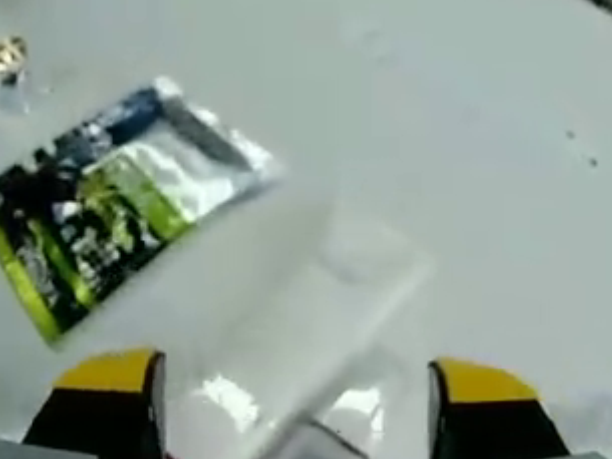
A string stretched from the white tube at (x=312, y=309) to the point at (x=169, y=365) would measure seventy-one millimetres.
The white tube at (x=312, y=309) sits one hundred ninety-nine millimetres from the camera.
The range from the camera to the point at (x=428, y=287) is two hundred thirteen millimetres.
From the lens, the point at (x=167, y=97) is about two hundred sixty-six millimetres away.
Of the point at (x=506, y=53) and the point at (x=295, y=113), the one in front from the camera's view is the point at (x=295, y=113).
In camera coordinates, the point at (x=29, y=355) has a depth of one hundred sixty-one millimetres.
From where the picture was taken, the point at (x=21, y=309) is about one hundred seventy-two millimetres away.
